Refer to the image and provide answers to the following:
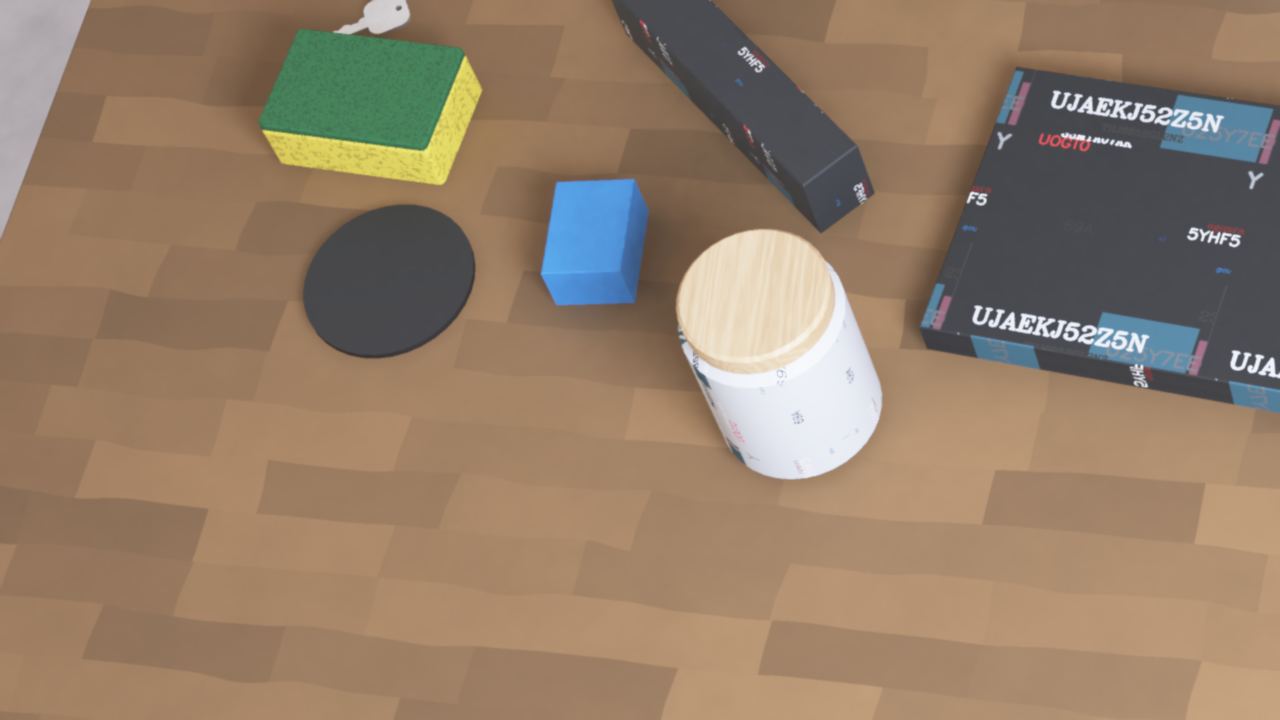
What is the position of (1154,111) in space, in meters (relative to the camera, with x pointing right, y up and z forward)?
(0.270, 0.130, 1.993)

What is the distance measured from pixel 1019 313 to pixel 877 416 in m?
0.090

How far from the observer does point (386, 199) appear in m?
2.122

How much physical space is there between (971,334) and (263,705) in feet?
1.354

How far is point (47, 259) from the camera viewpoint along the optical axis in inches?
85.09

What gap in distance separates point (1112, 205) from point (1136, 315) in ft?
0.229

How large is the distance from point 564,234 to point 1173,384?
341 millimetres

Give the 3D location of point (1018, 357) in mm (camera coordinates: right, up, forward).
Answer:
(194, 1, 1950)

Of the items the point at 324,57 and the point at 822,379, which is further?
the point at 324,57

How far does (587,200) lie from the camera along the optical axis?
2.044m

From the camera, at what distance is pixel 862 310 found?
2001 mm

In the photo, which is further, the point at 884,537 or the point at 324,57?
the point at 324,57

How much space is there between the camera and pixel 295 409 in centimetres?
206.1

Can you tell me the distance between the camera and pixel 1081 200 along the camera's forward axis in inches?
77.76

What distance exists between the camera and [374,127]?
2.099 meters

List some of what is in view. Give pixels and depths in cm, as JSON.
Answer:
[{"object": "jar", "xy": [778, 354], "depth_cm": 186.0}, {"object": "coaster", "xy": [389, 281], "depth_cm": 208.6}]

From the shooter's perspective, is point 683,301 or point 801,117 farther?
point 801,117

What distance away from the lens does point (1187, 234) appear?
1947 mm
